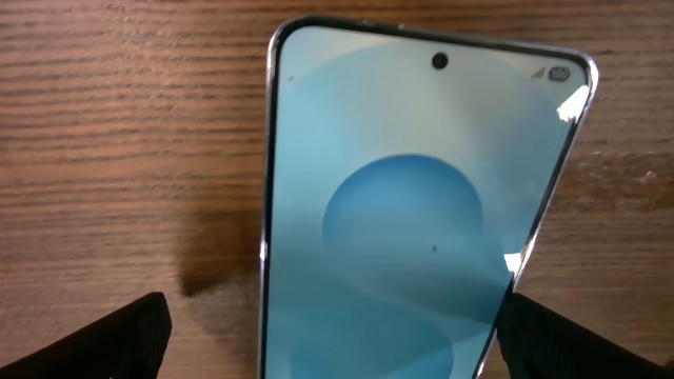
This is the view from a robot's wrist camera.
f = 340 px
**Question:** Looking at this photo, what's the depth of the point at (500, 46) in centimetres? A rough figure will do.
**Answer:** 8

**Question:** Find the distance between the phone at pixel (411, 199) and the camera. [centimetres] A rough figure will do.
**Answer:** 9

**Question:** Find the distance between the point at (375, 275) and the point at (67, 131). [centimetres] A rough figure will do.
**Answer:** 9

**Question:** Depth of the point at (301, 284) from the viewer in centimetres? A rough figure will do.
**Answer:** 10

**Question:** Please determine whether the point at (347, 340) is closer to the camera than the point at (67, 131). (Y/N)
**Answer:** N

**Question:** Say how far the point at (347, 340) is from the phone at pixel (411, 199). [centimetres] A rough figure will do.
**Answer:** 5

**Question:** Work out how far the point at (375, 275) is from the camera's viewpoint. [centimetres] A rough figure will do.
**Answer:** 10

